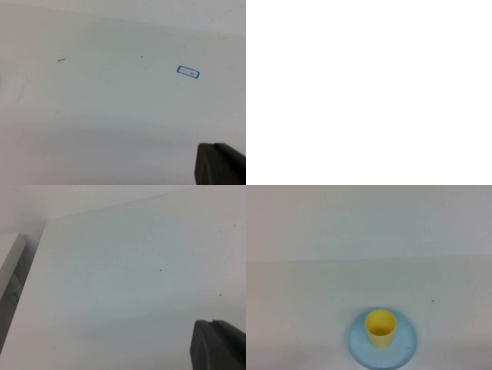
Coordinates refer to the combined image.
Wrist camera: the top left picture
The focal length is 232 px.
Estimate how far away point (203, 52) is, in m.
0.475
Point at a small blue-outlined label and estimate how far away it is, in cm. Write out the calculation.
Pixel: (188, 72)
Edge pixels: (178, 68), (198, 75)
Size in the image = √((198 − 178)² + (75 − 68)²) = 21 px
Real size ≈ 3.9 cm
Depth = focal length × real size ÷ size in the image = 232 × 3.9 ÷ 21 = 43.1 cm
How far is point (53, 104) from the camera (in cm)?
32.4
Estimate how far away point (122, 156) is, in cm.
28.0
